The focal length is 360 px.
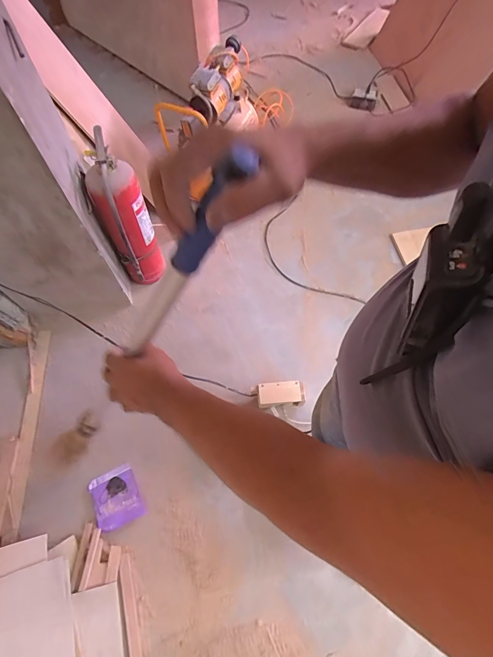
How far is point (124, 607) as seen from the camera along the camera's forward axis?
3.517 ft

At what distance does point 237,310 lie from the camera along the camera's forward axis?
160.2cm

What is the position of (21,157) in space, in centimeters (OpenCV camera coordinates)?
(-52.9, -40.3, 84.0)

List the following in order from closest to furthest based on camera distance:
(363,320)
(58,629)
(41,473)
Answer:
1. (363,320)
2. (58,629)
3. (41,473)

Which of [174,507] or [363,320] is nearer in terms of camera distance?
[363,320]

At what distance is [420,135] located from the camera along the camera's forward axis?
0.33m

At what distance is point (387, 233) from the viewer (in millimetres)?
1644

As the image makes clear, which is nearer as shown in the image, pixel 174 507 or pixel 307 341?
pixel 174 507

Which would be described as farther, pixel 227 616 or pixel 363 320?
pixel 227 616

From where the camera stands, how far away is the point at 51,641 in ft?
3.29

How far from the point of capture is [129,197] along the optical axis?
1141mm

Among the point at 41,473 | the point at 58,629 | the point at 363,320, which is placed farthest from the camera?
the point at 41,473

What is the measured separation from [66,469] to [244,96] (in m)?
1.76

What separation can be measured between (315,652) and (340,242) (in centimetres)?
147.7

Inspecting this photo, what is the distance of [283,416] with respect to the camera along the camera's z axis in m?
1.29

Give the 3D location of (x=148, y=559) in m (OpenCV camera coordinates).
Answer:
(-0.307, 0.727, 1.126)

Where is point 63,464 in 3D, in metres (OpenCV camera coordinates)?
(-0.659, 0.490, 1.287)

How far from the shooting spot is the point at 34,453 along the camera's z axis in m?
1.25

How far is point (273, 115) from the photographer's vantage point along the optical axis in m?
1.88

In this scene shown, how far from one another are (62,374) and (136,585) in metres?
0.73

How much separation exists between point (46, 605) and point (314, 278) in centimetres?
149.5

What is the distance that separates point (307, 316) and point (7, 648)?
1.38 m

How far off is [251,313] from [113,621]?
1174 millimetres
